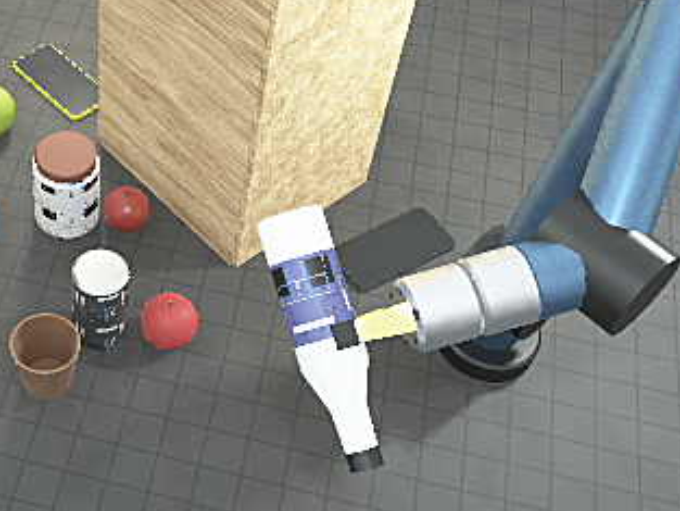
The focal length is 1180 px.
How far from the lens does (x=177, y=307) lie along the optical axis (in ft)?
4.551

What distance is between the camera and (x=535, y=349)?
4.837 ft

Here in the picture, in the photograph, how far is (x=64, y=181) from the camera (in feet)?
4.621

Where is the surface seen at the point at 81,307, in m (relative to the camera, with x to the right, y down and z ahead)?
(-0.296, 0.062, 1.340)

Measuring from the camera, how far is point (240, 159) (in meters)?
1.368

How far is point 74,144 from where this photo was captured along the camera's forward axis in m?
1.436

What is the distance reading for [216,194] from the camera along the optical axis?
1.449m

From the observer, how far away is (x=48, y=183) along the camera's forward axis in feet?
4.640

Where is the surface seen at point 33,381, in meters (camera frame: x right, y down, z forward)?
(-0.344, 0.145, 1.308)

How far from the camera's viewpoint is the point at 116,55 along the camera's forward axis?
4.752 feet

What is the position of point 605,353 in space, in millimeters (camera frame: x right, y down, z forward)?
(310, 116, 1531)

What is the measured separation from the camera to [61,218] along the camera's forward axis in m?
1.459
